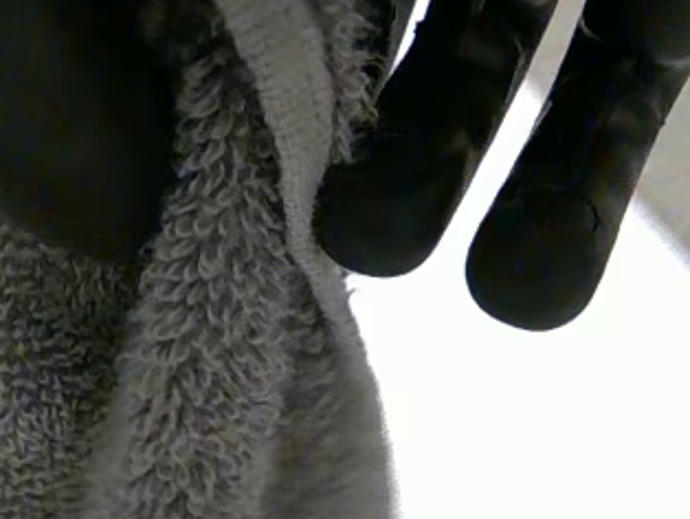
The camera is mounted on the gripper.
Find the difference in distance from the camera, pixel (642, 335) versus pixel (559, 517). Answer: 6.4 inches.
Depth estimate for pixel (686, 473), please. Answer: 18.9 inches.
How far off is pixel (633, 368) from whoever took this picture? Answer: 20.8 inches.
